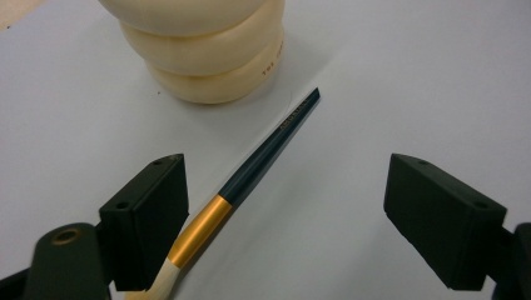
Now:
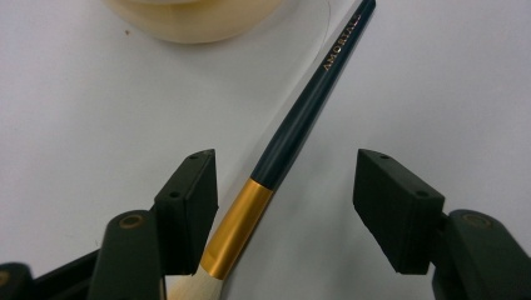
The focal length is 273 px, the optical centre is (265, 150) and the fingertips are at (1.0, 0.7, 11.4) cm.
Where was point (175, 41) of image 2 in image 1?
[188, 100]
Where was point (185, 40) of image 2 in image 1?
[195, 100]
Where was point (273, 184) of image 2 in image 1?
[233, 199]
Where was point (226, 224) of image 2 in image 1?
[192, 226]
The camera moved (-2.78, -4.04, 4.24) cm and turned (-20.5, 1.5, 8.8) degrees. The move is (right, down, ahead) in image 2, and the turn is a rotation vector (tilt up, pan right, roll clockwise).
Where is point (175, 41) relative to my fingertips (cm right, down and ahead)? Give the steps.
In image 1: (188, 100)
Lens distortion: small
With the camera's turn undone = (188, 100) rotated by (20.5, -1.5, -8.8) degrees = (153, 2)
Shift in y = 2 − 41 = -39 px
Pixels from centre = 2 − 150 = -148 px
Depth = (focal length × move down − pixels from centre × move ahead) / shift = (273 × (-4.04) − (-148) × 4.24) / (-39) = (-1102.92 − (-627.52)) / (-39) = -475.4 / (-39) = 12.2 cm
Right of the camera = (x − centre x) × depth / focal length = (175 − 265) × 12.2 / 273 = -4.0 cm
Down from the camera = (y − centre y) × depth / focal length = (41 − 150) × 12.2 / 273 = -4.9 cm
From the fingertips = (right, down, depth) − fingertips = (-4.0, -4.9, 12.2) − (1.0, 0.7, 11.4) = (-5.0, -5.6, 0.8) cm
Would the fingertips close on that exact spot? no
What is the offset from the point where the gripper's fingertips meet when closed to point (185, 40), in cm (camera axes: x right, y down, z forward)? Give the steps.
In image 1: (195, 100)
Lens distortion: small
With the camera's turn undone = (195, 100) rotated by (20.5, -1.5, -8.8) degrees = (161, 1)
Shift in y = 1 − 40 = -39 px
Pixels from centre = 1 − 150 = -149 px
Depth = (focal length × move down − pixels from centre × move ahead) / shift = (273 × (-4.04) − (-149) × 4.24) / (-39) = (-1102.92 − (-631.76)) / (-39) = -471.16 / (-39) = 12.1 cm
Right of the camera = (x − centre x) × depth / focal length = (185 − 265) × 12.1 / 273 = -3.5 cm
Down from the camera = (y − centre y) × depth / focal length = (40 − 150) × 12.1 / 273 = -4.9 cm
From the fingertips = (right, down, depth) − fingertips = (-3.5, -4.9, 12.1) − (1.0, 0.7, 11.4) = (-4.5, -5.6, 0.7) cm
Would the fingertips close on that exact spot? no
